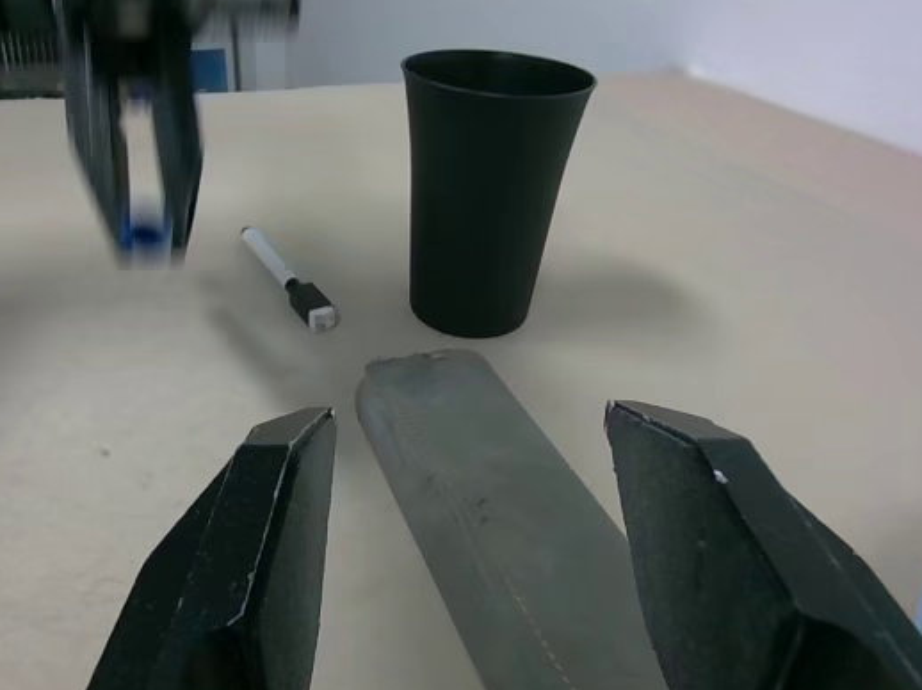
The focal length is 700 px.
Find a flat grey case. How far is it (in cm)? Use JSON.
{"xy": [499, 527], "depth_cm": 19.5}
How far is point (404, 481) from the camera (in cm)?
22.4
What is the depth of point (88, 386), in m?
0.288
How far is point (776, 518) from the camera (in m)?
0.067
